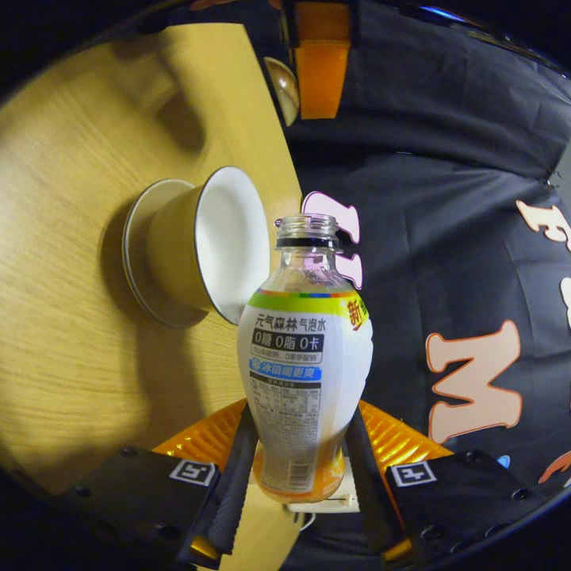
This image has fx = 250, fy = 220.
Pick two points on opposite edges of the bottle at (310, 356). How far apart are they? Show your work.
Actual size ~ 5.2 cm
Edge pixels: (245, 360), (372, 354)
Apparent size = sqrt((372 - 245)**2 + (360 - 354)**2) = 127 px
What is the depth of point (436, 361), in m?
0.642
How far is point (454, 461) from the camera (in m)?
0.062
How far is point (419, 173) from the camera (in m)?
0.909
